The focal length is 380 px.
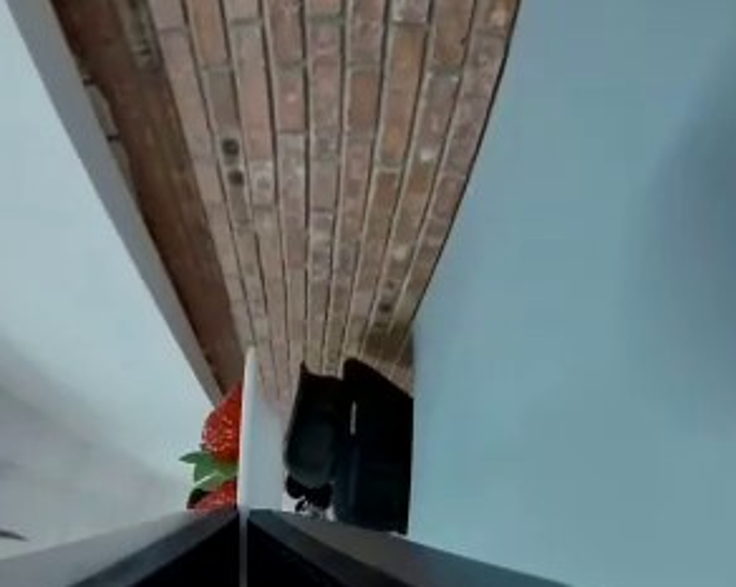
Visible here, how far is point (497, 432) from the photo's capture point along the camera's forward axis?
481 millimetres

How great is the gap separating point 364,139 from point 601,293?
17.76 inches

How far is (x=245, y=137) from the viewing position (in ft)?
2.052

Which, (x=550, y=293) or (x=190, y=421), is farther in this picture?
(x=190, y=421)

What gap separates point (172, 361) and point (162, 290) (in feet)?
1.075

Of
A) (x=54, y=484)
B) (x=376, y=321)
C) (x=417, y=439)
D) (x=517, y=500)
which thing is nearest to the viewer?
(x=517, y=500)

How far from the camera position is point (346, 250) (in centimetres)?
85.4

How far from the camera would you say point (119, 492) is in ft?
10.090

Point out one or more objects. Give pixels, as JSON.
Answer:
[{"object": "strawberry", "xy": [223, 424]}]

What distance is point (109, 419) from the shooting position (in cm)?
184.3

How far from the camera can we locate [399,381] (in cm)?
135.9

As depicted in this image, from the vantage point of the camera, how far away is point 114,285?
2.499 ft

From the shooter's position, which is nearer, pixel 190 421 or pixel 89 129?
pixel 89 129

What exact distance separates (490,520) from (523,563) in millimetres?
95

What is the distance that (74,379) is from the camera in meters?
1.326

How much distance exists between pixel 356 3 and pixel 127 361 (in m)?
1.213

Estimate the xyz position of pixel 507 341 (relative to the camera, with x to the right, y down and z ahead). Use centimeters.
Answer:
(18.0, 5.9, 49.9)

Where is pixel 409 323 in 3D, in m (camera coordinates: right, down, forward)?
(0.115, 0.082, 1.072)
